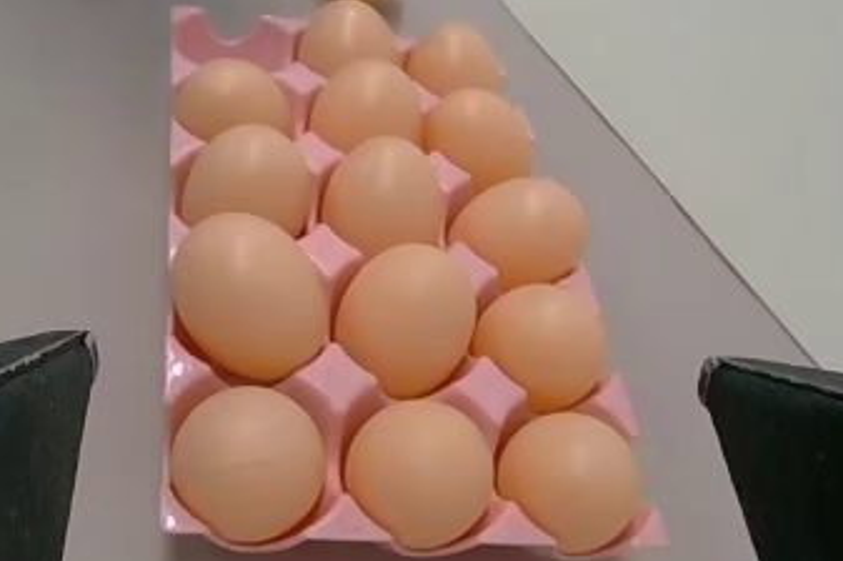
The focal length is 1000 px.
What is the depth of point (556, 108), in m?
0.451
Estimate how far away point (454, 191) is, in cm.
34.0
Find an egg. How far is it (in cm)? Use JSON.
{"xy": [418, 464], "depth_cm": 24.7}
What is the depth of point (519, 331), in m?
0.291
